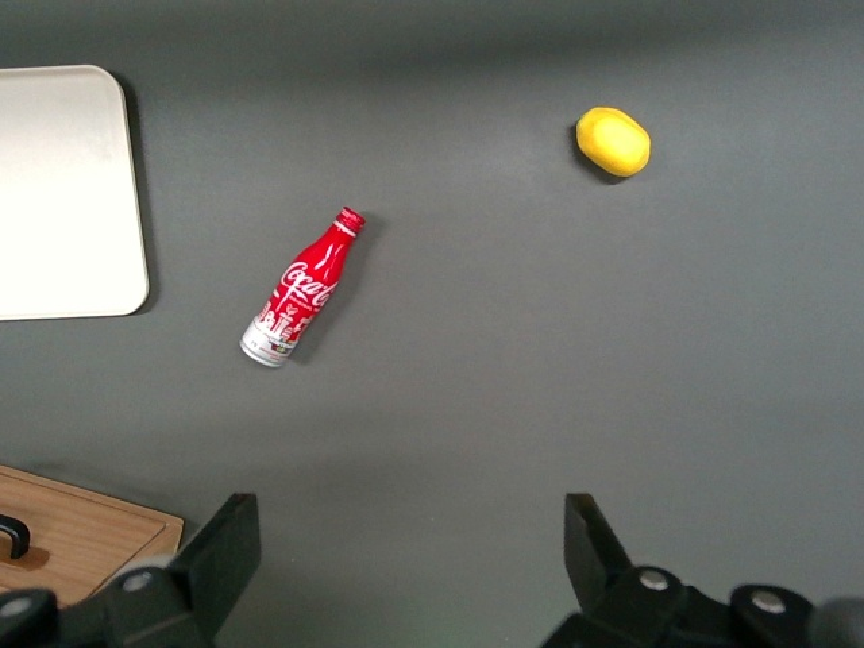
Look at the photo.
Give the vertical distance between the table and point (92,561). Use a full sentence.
Relative to the table, the height of point (92,561) is 3.9 in.

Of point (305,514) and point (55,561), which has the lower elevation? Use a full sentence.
The one that's lower is point (305,514).

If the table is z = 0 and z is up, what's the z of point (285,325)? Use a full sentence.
Point (285,325) is 1.7 in above the table.

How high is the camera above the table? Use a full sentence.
The lens's height over the table is 22.9 in.

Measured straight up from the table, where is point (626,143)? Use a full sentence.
Point (626,143) is 1.6 in above the table.

